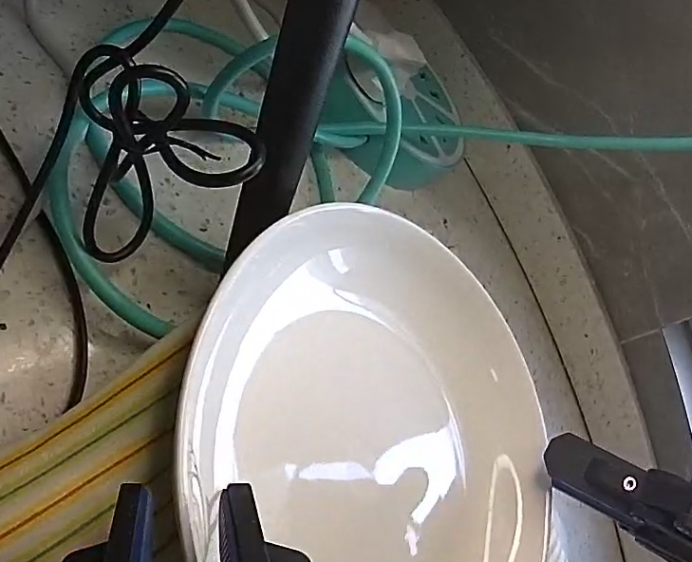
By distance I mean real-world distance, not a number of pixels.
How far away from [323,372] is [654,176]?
0.999ft

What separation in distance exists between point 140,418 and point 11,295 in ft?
0.21

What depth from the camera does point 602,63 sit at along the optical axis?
1.172 ft

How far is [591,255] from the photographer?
410 mm

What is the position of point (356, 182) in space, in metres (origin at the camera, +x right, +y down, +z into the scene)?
(0.007, -0.053, 0.316)

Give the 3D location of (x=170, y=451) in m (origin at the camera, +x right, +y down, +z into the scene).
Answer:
(-0.046, 0.045, 0.146)

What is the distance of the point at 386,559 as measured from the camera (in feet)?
0.61

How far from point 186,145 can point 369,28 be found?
11.2 cm

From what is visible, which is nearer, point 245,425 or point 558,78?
point 245,425

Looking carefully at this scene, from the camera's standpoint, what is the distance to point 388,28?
28.4cm

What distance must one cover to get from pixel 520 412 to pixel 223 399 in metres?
0.13

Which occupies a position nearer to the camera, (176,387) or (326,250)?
(176,387)

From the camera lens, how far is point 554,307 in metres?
0.42

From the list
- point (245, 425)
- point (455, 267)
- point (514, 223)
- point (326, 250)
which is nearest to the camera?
point (245, 425)

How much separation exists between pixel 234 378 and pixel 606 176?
32.9cm

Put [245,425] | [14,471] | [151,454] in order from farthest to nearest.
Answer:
[245,425]
[151,454]
[14,471]

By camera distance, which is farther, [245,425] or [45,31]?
[45,31]

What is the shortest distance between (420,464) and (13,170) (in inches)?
7.16

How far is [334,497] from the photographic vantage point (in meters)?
0.18

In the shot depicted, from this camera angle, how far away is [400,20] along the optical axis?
16.15 inches

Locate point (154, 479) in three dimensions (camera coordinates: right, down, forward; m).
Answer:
(-0.049, 0.052, 0.140)

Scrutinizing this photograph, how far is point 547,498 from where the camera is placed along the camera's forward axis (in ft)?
0.72

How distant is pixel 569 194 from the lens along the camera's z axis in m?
0.40
